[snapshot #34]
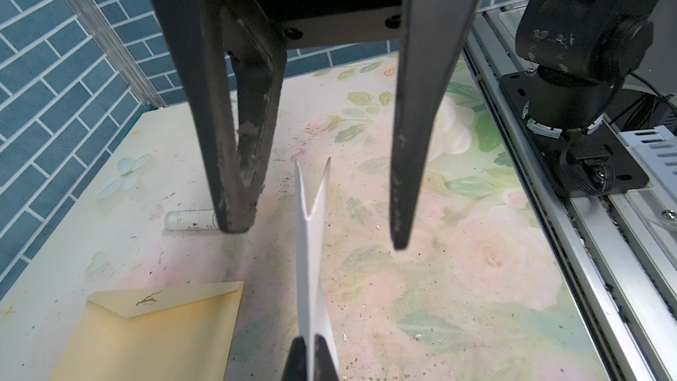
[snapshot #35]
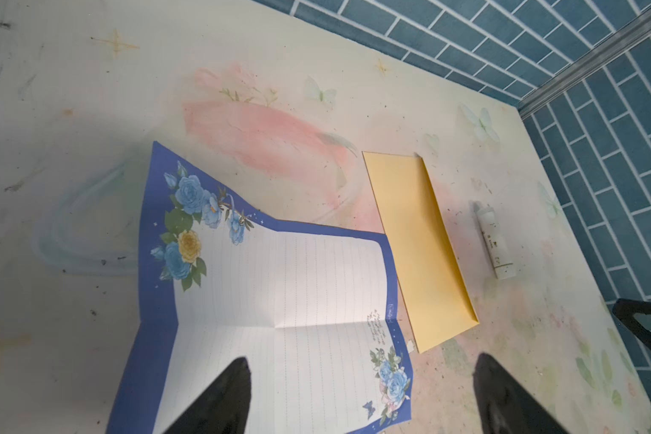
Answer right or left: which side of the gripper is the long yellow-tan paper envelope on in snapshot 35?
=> Right.
